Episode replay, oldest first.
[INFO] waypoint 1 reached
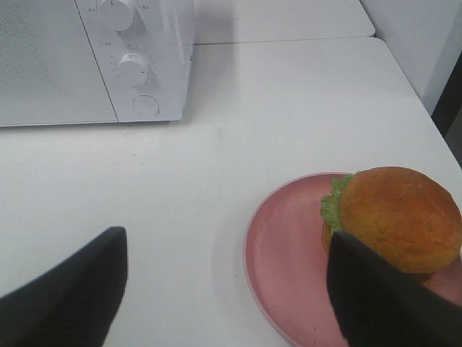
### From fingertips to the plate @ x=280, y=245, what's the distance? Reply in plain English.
approx 0.287 m

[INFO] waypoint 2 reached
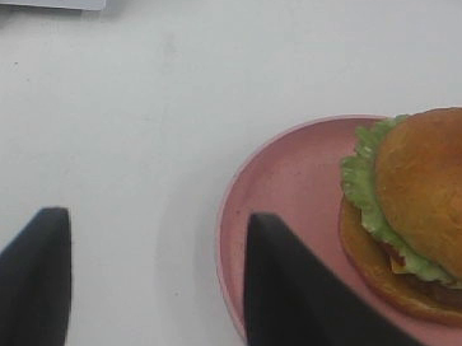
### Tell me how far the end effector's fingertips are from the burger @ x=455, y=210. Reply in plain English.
It's 0.226 m.

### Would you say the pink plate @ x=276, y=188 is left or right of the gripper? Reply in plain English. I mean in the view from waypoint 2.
Right, no doubt.

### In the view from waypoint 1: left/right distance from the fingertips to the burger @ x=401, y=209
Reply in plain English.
0.134 m right, roughly.

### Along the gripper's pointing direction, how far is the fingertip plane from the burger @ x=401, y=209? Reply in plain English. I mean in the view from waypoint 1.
0.146 m forward.

